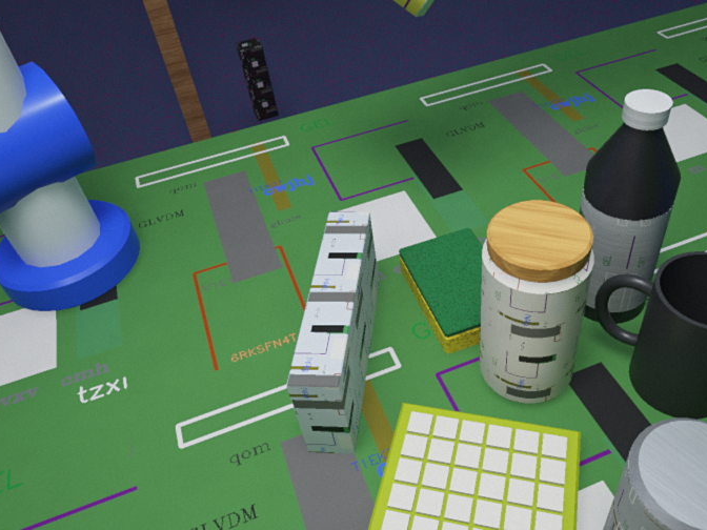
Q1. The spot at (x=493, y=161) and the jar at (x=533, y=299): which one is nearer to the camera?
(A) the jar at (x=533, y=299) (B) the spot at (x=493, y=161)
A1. (A) the jar at (x=533, y=299)

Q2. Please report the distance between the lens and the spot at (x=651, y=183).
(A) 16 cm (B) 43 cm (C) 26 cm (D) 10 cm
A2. (B) 43 cm

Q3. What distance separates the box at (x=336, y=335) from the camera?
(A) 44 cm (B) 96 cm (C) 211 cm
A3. (A) 44 cm

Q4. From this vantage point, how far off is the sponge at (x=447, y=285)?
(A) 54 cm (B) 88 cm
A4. (A) 54 cm

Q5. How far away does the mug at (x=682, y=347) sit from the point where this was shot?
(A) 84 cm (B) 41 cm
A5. (B) 41 cm

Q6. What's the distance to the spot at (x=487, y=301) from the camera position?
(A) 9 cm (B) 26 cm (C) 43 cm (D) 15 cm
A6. (C) 43 cm

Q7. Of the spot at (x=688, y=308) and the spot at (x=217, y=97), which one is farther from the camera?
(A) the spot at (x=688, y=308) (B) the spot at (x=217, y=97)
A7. (B) the spot at (x=217, y=97)

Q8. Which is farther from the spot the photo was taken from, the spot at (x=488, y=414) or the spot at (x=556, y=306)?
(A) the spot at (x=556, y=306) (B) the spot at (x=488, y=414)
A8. (B) the spot at (x=488, y=414)

